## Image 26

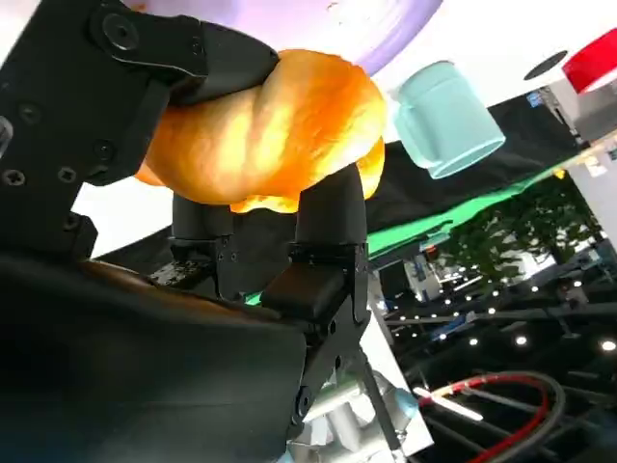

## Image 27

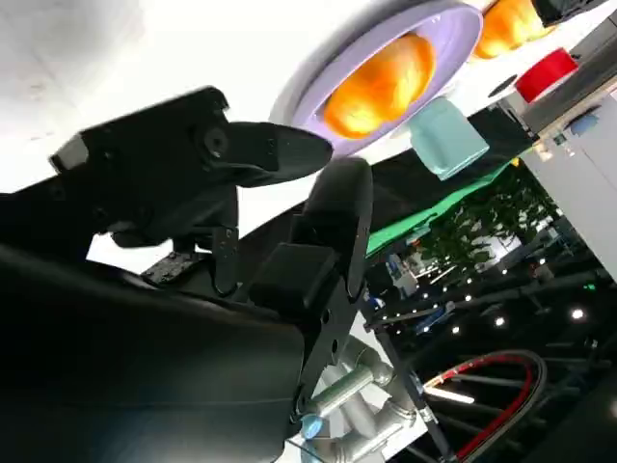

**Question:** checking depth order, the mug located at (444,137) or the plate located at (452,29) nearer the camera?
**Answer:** plate

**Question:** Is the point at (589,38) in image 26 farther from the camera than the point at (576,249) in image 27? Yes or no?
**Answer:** no

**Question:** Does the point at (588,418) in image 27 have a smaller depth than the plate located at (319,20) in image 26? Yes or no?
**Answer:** no

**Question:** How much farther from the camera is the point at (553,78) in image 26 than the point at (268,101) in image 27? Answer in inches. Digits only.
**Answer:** 12.5

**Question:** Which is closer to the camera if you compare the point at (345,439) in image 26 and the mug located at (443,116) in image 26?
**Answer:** mug located at (443,116) in image 26

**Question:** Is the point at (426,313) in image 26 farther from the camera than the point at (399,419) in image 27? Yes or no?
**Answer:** yes

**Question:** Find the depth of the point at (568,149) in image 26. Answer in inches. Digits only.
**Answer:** 36.3

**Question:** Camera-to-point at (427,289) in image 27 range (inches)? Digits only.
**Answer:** 201.9

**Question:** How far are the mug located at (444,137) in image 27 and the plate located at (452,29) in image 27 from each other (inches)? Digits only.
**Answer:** 8.1

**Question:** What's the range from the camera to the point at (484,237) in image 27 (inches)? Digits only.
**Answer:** 177.2

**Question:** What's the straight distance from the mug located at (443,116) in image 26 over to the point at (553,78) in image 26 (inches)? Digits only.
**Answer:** 15.1

